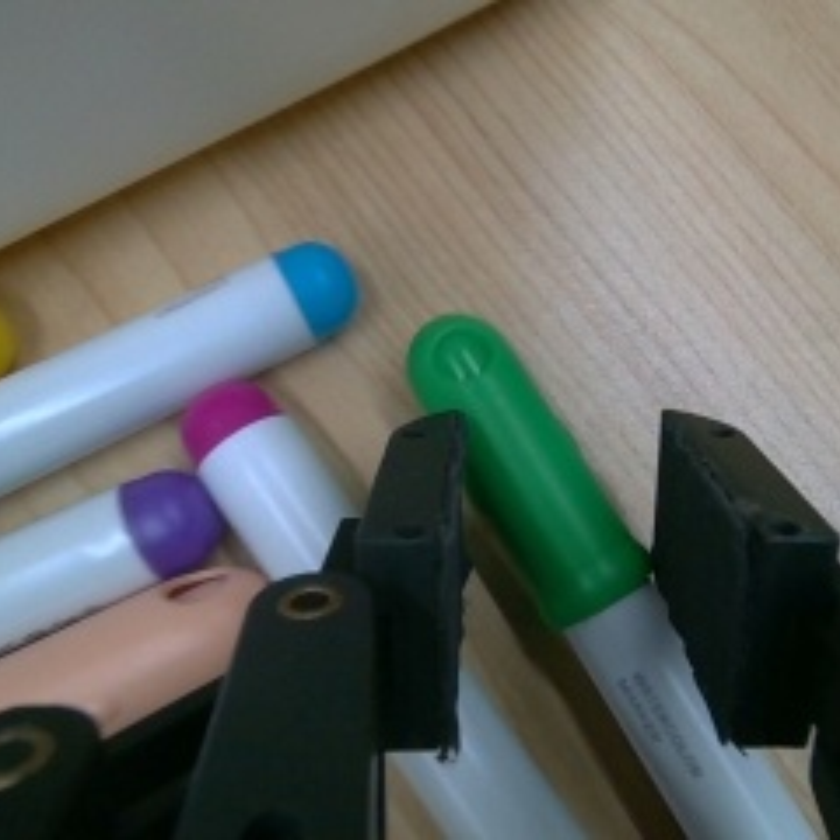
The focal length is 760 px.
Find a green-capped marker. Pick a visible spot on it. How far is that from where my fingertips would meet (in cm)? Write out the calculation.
Where the fingertips would meet: pixel (555, 464), depth ~ 11.2 cm
Green-capped marker: pixel (537, 488), depth ~ 9.0 cm
Forward = object depth - fingertip depth = 9.0 - 11.2 = -2.2 cm
Right of the fingertips ~ -0.4 cm
Down from the fingertips ~ 0.2 cm
Straight-line distance = sqrt(forward**2 + right**2 + down**2) = sqrt((-2.2)**2 + (-0.4)**2 + 0.2**2) = 2.2 cm
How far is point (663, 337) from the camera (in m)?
0.126
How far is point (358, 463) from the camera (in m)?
0.118
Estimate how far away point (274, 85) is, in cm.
11.4
